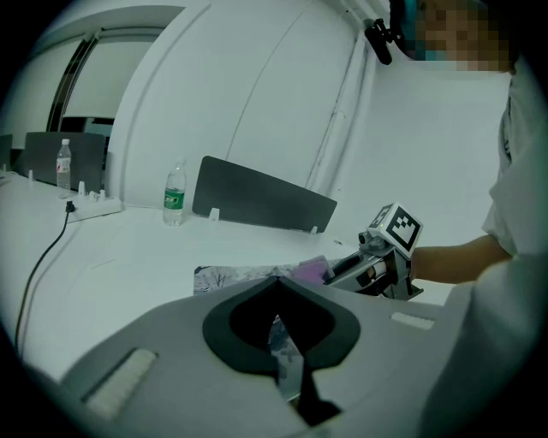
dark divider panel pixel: <261, 205>
